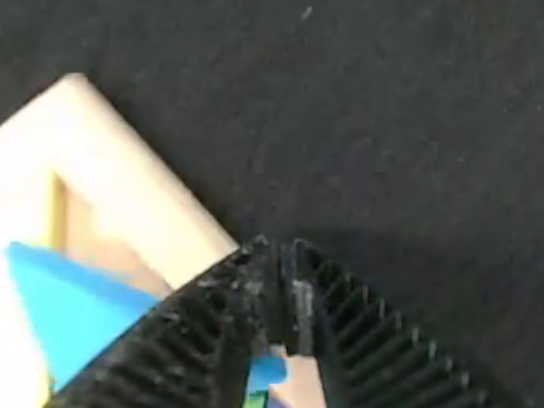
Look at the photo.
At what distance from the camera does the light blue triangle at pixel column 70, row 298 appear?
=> about 12.3 centimetres
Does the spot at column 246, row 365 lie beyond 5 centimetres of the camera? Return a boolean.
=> true
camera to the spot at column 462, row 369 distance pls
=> about 9.7 centimetres
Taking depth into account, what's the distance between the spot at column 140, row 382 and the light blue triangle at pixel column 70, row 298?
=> about 3.1 centimetres
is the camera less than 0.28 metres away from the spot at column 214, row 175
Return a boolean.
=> true
